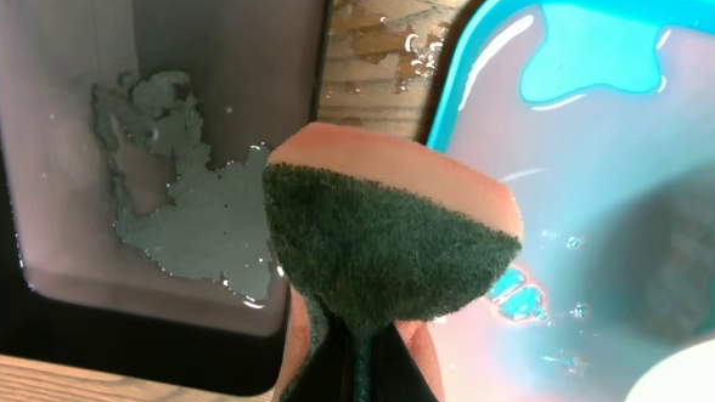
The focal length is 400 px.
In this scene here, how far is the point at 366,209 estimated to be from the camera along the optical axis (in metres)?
0.08

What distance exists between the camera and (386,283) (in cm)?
8.2

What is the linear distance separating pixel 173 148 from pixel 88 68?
0.06 meters

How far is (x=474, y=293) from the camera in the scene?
84 millimetres

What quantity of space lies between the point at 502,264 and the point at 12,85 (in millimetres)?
260

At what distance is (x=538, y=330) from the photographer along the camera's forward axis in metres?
0.25

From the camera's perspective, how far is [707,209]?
0.686 feet

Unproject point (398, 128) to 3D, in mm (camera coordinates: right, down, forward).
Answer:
(21, -38, 206)

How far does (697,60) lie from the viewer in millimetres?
182

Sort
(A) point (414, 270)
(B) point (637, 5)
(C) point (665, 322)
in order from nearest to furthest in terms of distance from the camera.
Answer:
1. (A) point (414, 270)
2. (B) point (637, 5)
3. (C) point (665, 322)

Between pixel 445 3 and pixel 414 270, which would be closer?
pixel 414 270

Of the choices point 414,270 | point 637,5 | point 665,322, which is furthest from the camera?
point 665,322

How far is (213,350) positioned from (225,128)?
144mm

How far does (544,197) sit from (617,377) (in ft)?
0.47

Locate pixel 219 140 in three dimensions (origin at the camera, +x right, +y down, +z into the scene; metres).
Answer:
(-0.074, -0.033, 0.213)

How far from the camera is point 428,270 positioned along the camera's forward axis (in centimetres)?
8.1

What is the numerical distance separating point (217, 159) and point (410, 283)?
0.545 feet

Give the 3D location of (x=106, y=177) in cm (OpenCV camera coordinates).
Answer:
(-14.4, -1.3, 22.6)

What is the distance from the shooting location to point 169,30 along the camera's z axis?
0.636 ft

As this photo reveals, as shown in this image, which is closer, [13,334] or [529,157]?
[529,157]

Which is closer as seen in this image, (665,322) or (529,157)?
(529,157)

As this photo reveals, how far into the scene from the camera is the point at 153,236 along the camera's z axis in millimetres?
239

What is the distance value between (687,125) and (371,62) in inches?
6.36
